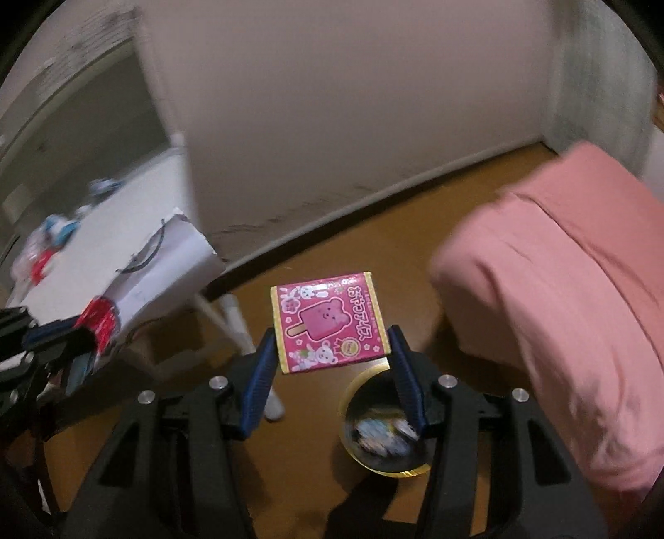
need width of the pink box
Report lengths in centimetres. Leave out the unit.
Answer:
4.6
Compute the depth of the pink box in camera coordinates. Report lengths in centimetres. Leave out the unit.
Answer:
10.9
